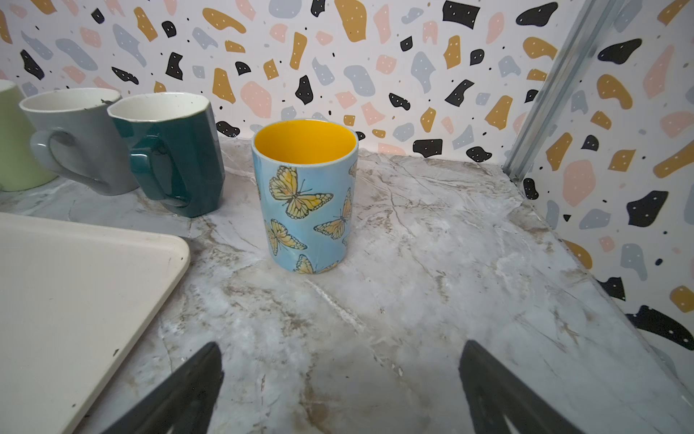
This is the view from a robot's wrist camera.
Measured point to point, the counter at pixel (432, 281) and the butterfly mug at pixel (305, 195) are 15.3 centimetres apart.
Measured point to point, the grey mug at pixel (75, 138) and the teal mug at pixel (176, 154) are 12.3 centimetres apart.
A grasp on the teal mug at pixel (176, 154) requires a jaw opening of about 8.6 centimetres.
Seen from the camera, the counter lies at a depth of 24.2 centimetres.
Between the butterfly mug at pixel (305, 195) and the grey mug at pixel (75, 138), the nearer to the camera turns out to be the butterfly mug.
